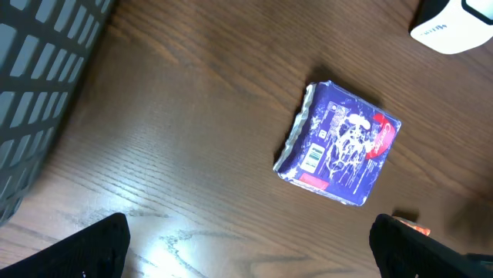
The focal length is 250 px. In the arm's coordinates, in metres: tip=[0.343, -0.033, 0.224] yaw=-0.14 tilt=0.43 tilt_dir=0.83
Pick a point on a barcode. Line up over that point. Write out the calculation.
Barcode: pixel (316, 150)
Where the gripper would land: (201, 147)
Offset right in the picture ≈ 0.130 m
Offset up in the picture ≈ 0.000 m
Picture right, in the arm's axes = (cos(yaw), sin(yaw)) = (cos(-0.14), sin(-0.14)) = (0.990, -0.140)
Picture up, in the arm's axes = (-sin(yaw), cos(yaw)) = (0.140, 0.990)
Move = offset right × picture right + offset up × picture up = 0.130 × (0.990, -0.140) + 0.000 × (0.140, 0.990) = (0.129, -0.018) m
Goal = tip + move = (0.343, -0.033) + (0.129, -0.018) = (0.472, -0.051) m
Distance to move = √(0.129² + (-0.018)²) = 0.130 m
Lined up to begin with (within 0.02 m)? 0.130 ≥ 0.02, so no
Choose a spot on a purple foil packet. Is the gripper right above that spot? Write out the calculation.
Purple foil packet: pixel (331, 161)
Where the gripper would land: (201, 147)
Offset right in the picture ≈ 0.151 m
Offset up in the picture ≈ -0.012 m
Picture right, in the arm's axes = (cos(yaw), sin(yaw)) = (cos(-0.14), sin(-0.14)) = (0.990, -0.140)
Picture up, in the arm's axes = (-sin(yaw), cos(yaw)) = (0.140, 0.990)
Move = offset right × picture right + offset up × picture up = 0.151 × (0.990, -0.140) + (-0.012) × (0.140, 0.990) = (0.148, -0.033) m
Goal = tip + move = (0.343, -0.033) + (0.148, -0.033) = (0.491, -0.066) m
Distance to move = √(0.148² + (-0.033)²) = 0.152 m
Lined up (within 0.02 m)? 0.152 ≥ 0.02, so no
